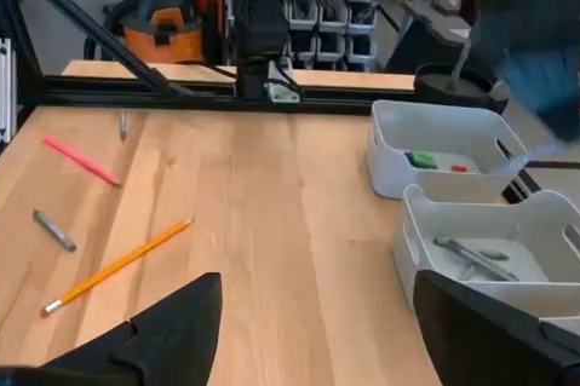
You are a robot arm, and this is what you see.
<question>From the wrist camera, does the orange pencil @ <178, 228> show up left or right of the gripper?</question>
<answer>The answer is left.</answer>
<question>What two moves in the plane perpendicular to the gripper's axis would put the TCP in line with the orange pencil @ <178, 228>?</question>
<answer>Move 13.1 centimetres to the left and 11.8 centimetres down.</answer>
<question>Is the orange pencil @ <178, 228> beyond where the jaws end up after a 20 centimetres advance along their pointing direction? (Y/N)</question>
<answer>Y</answer>
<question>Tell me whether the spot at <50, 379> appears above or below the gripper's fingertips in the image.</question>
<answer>In the image, the spot at <50, 379> is below the gripper's fingertips.</answer>
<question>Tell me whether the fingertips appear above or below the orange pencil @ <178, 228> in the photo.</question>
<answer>In the photo, the fingertips are below the orange pencil @ <178, 228>.</answer>
